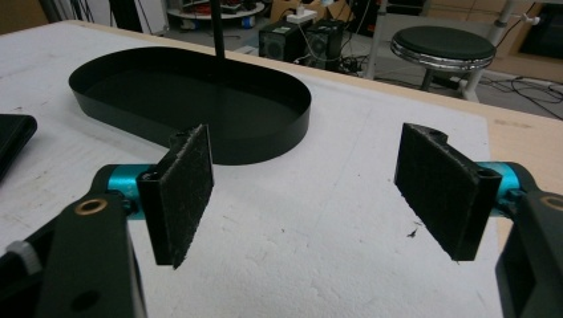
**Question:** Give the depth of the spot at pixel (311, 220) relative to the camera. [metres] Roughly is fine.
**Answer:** 0.22

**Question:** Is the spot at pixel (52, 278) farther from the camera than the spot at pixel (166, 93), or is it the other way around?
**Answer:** spot at pixel (166, 93)

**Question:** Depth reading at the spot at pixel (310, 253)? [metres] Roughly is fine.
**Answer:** 0.19

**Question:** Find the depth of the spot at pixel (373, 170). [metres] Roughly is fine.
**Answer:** 0.26

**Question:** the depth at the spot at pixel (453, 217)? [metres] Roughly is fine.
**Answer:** 0.08

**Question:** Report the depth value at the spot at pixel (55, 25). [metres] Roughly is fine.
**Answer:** 0.60

